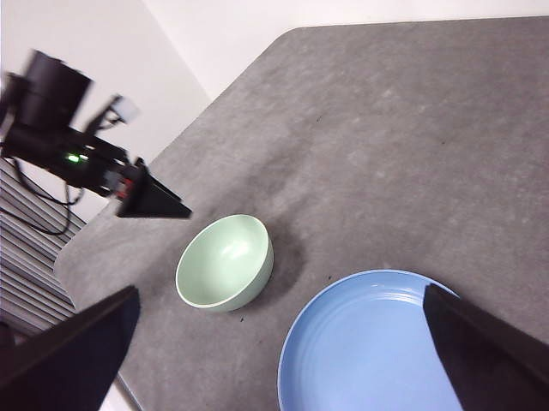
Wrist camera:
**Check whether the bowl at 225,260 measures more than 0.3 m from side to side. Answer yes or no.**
No

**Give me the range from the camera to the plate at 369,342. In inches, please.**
15.4 in

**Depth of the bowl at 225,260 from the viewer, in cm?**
55.7 cm

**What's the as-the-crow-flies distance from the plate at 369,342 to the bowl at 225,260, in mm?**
244 mm

